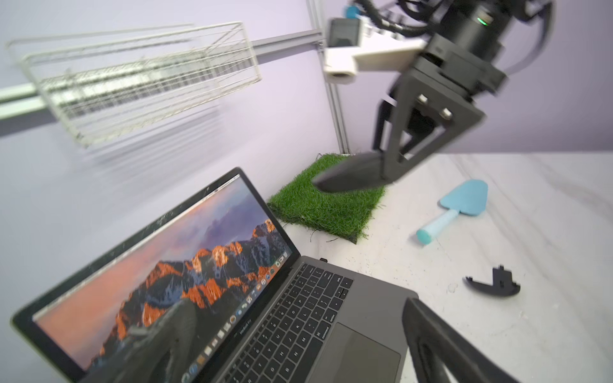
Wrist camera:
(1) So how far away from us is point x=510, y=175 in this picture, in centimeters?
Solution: 45.5 centimeters
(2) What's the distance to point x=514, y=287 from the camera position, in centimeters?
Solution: 27.7 centimeters
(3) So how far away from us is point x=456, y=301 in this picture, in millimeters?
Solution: 287 millimeters
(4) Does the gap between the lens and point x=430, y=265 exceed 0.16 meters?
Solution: yes
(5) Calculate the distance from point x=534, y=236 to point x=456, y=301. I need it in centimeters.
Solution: 17.0 centimeters
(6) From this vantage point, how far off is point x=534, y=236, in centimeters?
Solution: 32.8 centimeters
